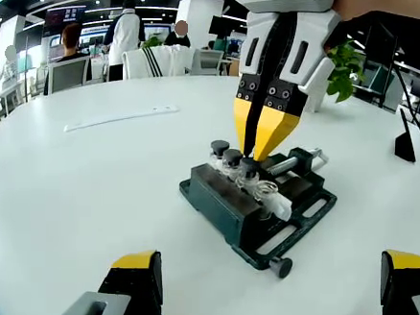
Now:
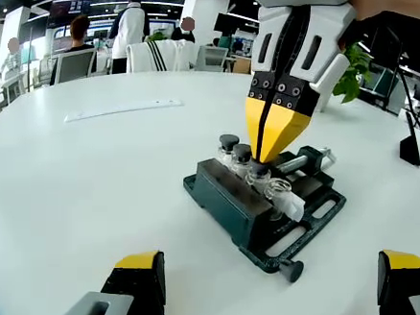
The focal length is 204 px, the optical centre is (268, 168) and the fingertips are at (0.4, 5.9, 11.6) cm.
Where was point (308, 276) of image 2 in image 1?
[298, 273]
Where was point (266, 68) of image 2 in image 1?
[252, 71]
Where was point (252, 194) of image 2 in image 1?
[242, 196]
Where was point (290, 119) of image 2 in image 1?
[280, 120]
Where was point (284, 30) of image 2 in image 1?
[270, 35]
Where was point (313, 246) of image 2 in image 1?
[302, 243]
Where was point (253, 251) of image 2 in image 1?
[245, 249]
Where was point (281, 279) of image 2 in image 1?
[271, 276]
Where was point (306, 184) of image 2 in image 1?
[296, 185]
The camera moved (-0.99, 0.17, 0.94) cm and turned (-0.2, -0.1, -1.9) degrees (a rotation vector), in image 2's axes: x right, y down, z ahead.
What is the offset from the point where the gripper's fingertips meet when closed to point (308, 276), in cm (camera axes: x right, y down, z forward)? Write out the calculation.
Match in image 1: (298, 273)
Lens distortion: too large to triangulate
Depth by eye ≈ 14.7 cm
Right of the camera ≈ 3.3 cm
Down from the camera ≈ 8.8 cm
Offset = (right, down, depth) - fingertips = (3.3, 8.8, 14.7) - (0.4, 5.9, 11.6) = (2.9, 2.9, 3.1) cm
Would closing now pinch that exact spot? no
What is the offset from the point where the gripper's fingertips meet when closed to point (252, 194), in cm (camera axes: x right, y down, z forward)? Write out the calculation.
Match in image 1: (242, 196)
Lens distortion: small
Corrected for the turn = (242, 196) rotated by (0.2, 0.1, 1.9) degrees = (241, 194)
Shift in x = 241 - 252 = -11 px
Pixels from centre = 241 - 268 = -27 px
Depth = (focal length × move right - pixels from centre × move ahead) / shift = (204 × (-0.99) - (-27) × 0.94) / (-11) = (-201.96 - (-25.38)) / (-11) = -176.58 / (-11) = 16.1 cm
Right of the camera = (x - centre x) × depth / focal length = (252 - 268) × 16.1 / 204 = -1.3 cm
Down from the camera = (y - centre y) × depth / focal length = (194 - 168) × 16.1 / 204 = 2.1 cm
Offset = (right, down, depth) - fingertips = (-1.3, 2.1, 16.1) - (0.4, 5.9, 11.6) = (-1.7, -3.8, 4.5) cm
Would closing now pinch that exact spot? no
